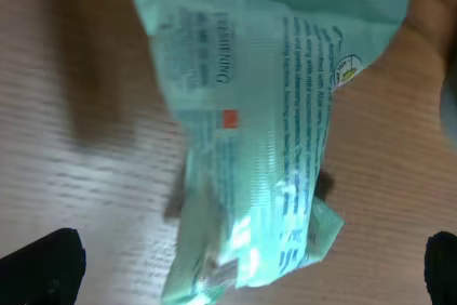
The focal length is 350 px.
How far are you from the packet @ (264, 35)? Measure from the fingertips. Answer: 0.059 meters
